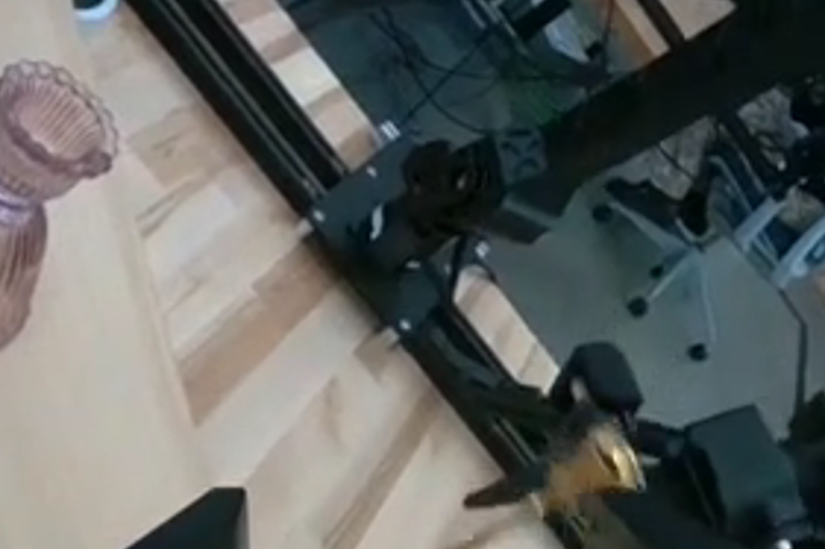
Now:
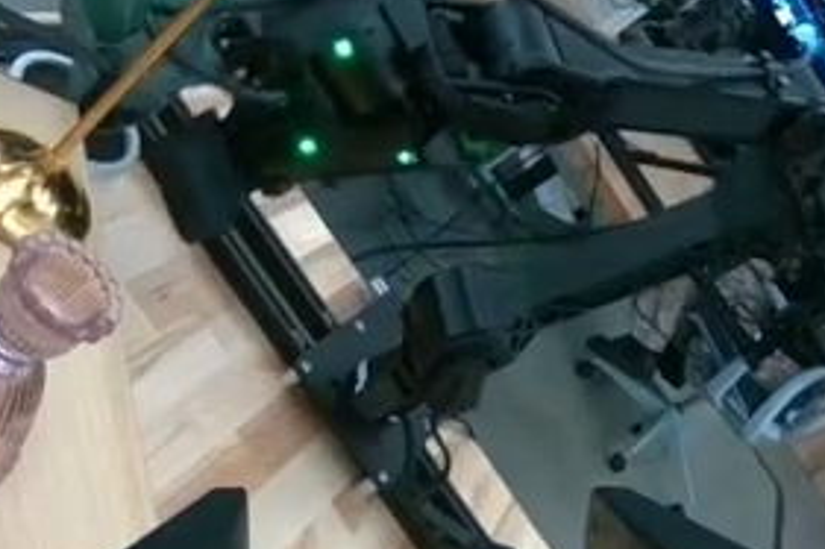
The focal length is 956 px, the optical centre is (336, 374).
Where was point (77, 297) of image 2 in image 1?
[71, 133]
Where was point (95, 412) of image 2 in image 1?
[104, 259]
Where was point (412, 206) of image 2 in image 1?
[417, 51]
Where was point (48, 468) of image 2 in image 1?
[62, 322]
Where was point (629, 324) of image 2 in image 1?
[649, 169]
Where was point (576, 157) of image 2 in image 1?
out of view
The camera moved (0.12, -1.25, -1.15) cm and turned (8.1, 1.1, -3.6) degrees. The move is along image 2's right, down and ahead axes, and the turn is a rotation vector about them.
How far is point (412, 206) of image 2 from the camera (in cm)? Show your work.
In image 1: (417, 51)
Lens distortion: small
Without the rotation = (417, 51) rotated by (-8.1, -1.1, 3.6) degrees = (411, 201)
Parallax in y = 201 - 206 = -5 px, too small to triangulate
Depth: about 293.3 cm
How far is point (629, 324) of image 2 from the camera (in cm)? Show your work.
In image 1: (649, 169)
Lens distortion: small
Without the rotation = (649, 169) rotated by (-8.1, -1.1, 3.6) degrees = (631, 327)
Parallax in y = 327 - 324 = 3 px, too small to triangulate
Depth: about 371.0 cm
